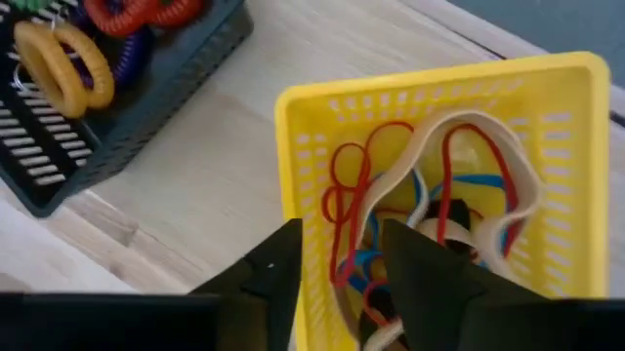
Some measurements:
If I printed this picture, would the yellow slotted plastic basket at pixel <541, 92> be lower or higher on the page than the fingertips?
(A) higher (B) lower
A
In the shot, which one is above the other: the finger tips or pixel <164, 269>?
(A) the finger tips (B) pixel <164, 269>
A
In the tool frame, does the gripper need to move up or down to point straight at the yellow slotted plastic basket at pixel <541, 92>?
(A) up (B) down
A
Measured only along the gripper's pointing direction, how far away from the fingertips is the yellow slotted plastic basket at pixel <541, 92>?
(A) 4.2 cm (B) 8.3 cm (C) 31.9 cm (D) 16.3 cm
A
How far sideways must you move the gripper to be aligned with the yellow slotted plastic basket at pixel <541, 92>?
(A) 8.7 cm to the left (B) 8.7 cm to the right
B
